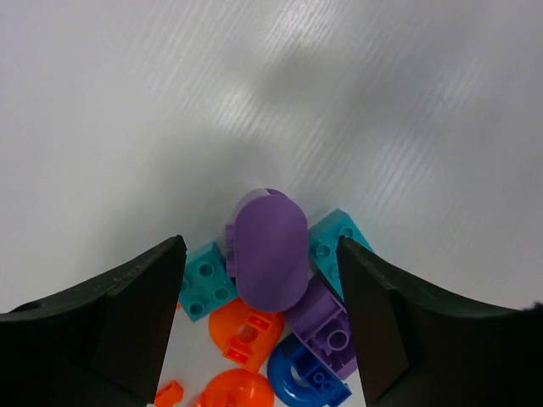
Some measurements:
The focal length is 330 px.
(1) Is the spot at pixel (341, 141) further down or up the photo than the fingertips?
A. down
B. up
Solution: B.
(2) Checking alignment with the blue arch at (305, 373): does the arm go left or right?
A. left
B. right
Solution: B.
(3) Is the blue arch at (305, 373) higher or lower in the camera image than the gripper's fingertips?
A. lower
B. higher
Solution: A.
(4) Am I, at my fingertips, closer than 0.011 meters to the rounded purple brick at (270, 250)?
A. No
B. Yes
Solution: A.
